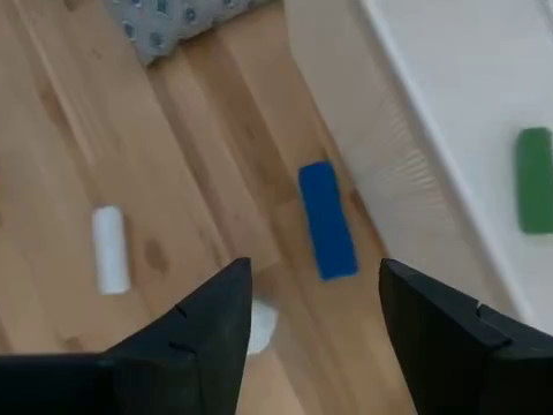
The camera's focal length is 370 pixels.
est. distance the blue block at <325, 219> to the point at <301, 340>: 4.7 inches
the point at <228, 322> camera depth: 3.0 inches
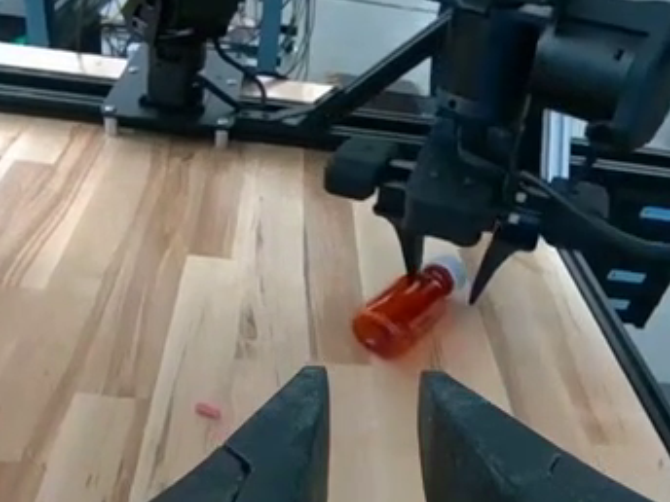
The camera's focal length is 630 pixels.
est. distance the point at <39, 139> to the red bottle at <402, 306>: 15.5 inches
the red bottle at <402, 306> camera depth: 17.4 inches
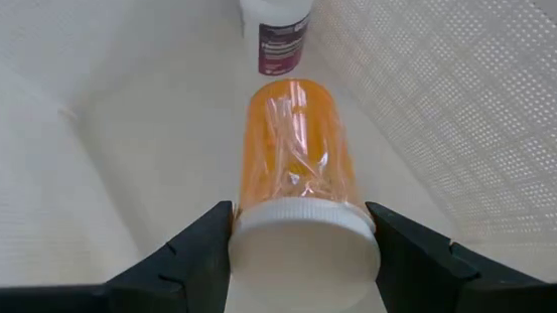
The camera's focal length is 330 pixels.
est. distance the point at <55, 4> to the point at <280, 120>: 8.8 inches
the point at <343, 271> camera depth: 3.5 inches
